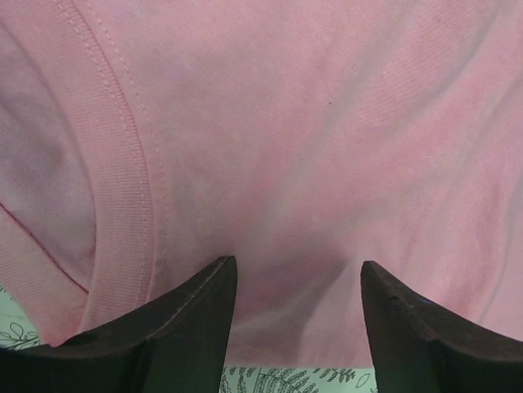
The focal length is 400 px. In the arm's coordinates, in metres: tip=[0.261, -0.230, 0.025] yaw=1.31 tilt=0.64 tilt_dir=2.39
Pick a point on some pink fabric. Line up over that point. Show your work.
Pink fabric: pixel (427, 124)
Going straight down, the gripper lands at: (291, 261)
Gap right in the image ~ 0.056 m
Gap up in the image ~ 0.050 m
Image right, in the arm's axes = (cos(yaw), sin(yaw)) = (cos(1.31), sin(1.31)) = (0.258, 0.966)
Image up, in the arm's axes = (-sin(yaw), cos(yaw)) = (-0.966, 0.258)
Move = gap right * image right + gap up * image up = 0.056 * (0.258, 0.966) + 0.050 * (-0.966, 0.258) = (-0.034, 0.067) m
Goal = tip + move = (0.261, -0.230) + (-0.034, 0.067) = (0.227, -0.163) m
Distance to move = sqrt((-0.034)**2 + 0.067**2) = 0.075 m
Lined up already (within 0.02 m)? 0.075 >= 0.02, so no
